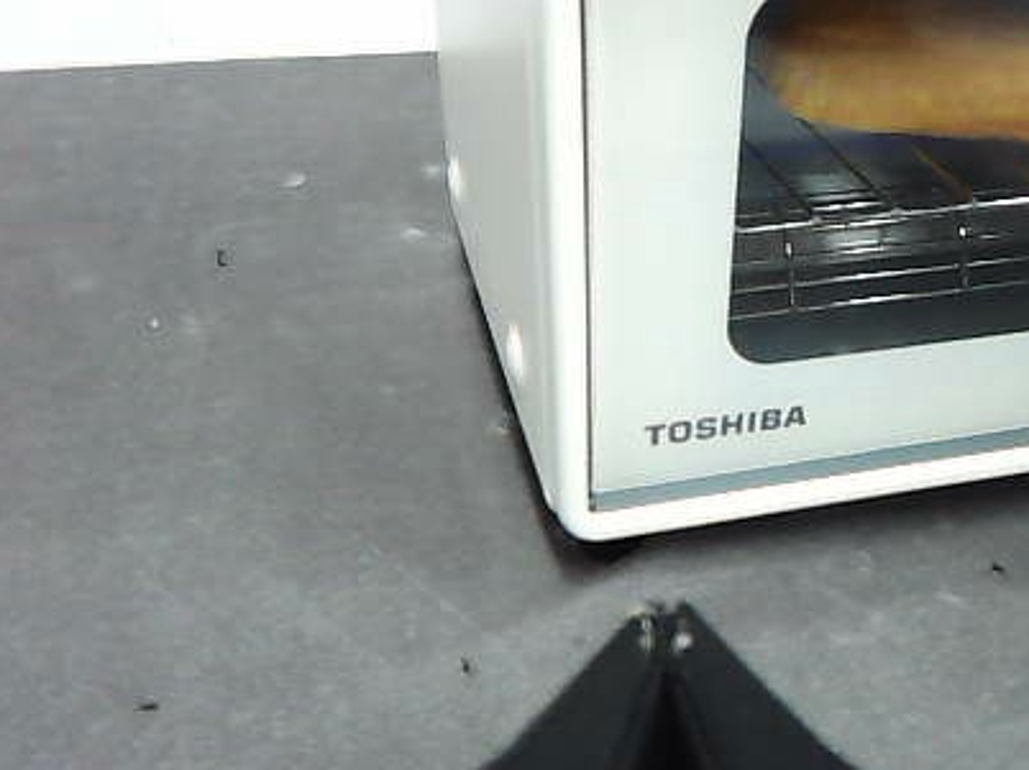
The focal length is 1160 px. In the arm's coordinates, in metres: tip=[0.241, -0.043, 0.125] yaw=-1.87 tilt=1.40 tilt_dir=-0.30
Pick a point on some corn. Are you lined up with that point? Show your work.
Corn: pixel (1007, 72)
Spot straight below the gripper: below the image
Error right in the image ≈ 0.075 m
Error up in the image ≈ 0.168 m
Image right, in the arm's axes = (cos(yaw), sin(yaw)) = (cos(-1.87), sin(-1.87)) = (-0.295, -0.956)
Image up, in the arm's axes = (-sin(yaw), cos(yaw)) = (0.956, -0.295)
Move = error right × image right + error up × image up = 0.075 × (-0.295, -0.956) + 0.168 × (0.956, -0.295) = (0.138, -0.121) m
New position = tip + move = (0.241, -0.043) + (0.138, -0.121) = (0.379, -0.164) m
Distance to move = √(0.138² + (-0.121)²) = 0.184 m
Lined up (within 0.02 m)? 0.184 ≥ 0.02, so no
